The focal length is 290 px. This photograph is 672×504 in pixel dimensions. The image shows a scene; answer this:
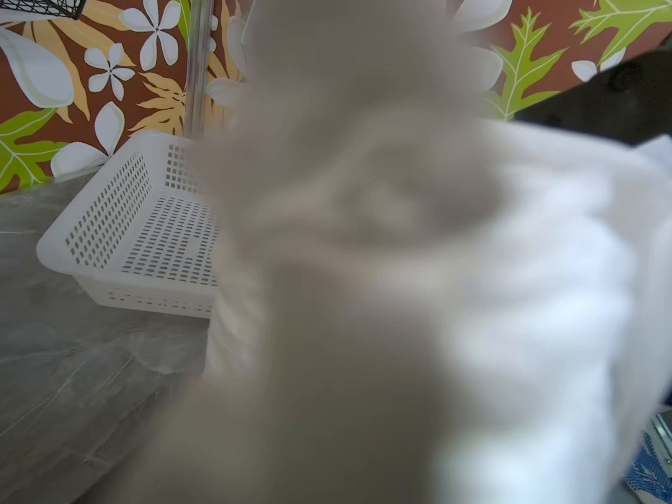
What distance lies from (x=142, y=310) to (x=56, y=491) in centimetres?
18.5

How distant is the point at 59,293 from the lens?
371 millimetres

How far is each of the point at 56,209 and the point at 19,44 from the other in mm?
222

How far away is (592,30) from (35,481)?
2.853 feet

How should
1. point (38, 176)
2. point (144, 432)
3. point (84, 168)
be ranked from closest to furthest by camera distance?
point (144, 432), point (38, 176), point (84, 168)

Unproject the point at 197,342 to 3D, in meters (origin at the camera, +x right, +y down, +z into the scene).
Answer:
(-0.192, 0.117, 0.396)

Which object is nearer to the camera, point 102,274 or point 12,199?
point 102,274

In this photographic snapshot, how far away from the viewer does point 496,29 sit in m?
0.498

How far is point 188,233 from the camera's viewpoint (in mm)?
527

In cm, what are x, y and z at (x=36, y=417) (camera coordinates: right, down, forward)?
(-30.1, 15.5, 28.3)

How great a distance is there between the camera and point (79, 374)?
0.320 m

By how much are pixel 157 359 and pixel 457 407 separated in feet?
1.324

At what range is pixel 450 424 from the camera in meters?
0.065

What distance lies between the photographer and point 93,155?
575 millimetres

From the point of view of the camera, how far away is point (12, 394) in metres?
0.287

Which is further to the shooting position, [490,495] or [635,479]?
[635,479]

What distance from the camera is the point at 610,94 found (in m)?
0.095

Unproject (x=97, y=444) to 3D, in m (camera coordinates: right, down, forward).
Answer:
(-0.241, 0.182, 0.287)

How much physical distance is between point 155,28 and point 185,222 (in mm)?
379

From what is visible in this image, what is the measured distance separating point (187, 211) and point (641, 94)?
610 mm

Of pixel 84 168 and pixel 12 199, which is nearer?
pixel 12 199

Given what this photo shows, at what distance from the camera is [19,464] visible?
257mm

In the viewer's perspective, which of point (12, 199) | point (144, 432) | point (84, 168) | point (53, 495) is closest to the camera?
point (53, 495)
